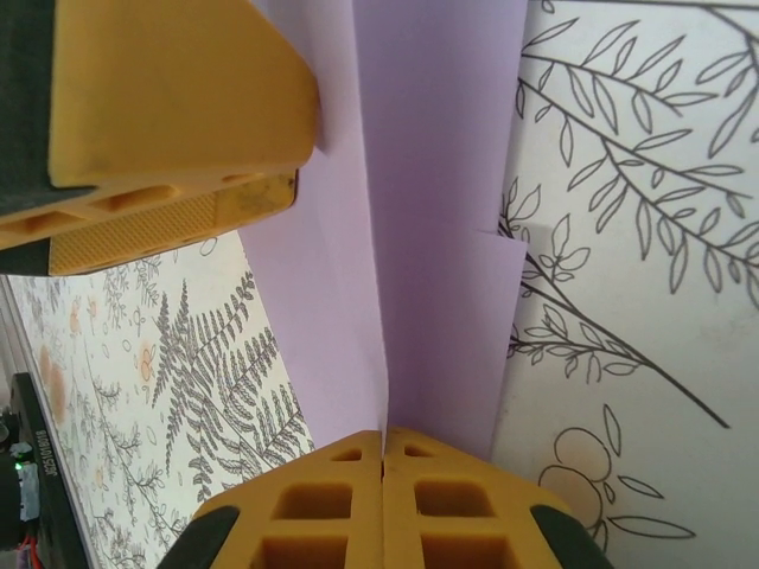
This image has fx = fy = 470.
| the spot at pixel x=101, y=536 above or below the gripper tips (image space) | below |
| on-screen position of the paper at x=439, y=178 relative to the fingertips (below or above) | above |
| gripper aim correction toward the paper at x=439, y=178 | right by 1 cm; up by 5 cm |
